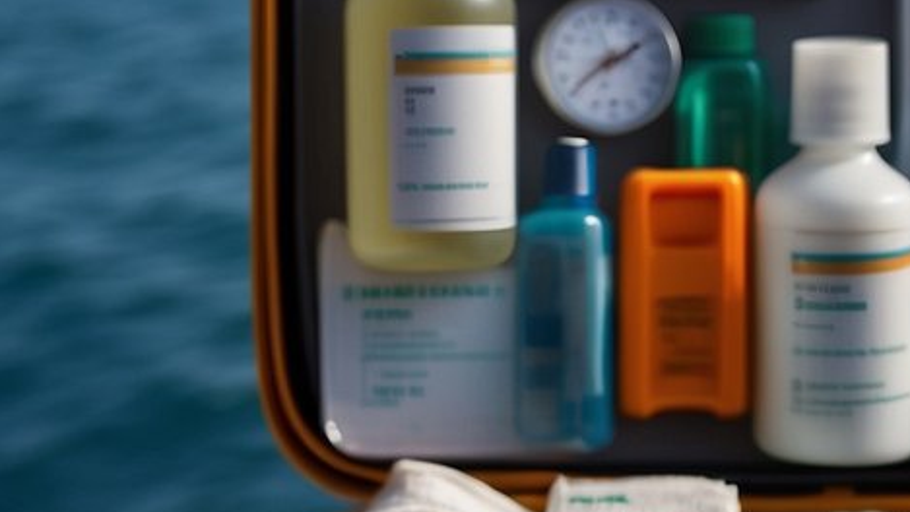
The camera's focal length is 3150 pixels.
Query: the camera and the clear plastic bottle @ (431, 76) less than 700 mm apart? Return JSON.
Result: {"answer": false}
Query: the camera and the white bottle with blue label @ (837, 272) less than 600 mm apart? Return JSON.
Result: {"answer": false}
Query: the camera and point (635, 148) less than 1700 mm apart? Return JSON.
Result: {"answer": true}
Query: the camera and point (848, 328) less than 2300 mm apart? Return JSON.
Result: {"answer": true}
